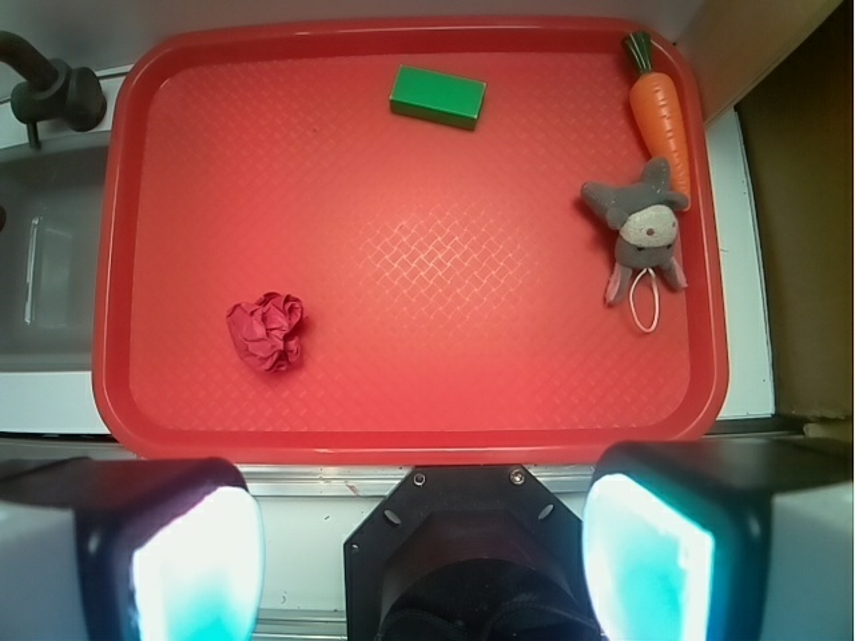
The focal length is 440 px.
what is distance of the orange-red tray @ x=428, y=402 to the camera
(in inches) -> 12.4 inches.
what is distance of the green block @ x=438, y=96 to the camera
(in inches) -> 13.0 inches.
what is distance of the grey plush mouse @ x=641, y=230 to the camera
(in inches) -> 11.3 inches.
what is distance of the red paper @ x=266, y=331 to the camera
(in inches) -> 11.9 inches.
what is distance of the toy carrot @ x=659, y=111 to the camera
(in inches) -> 12.3 inches.
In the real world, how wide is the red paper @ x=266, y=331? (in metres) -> 0.047 metres.
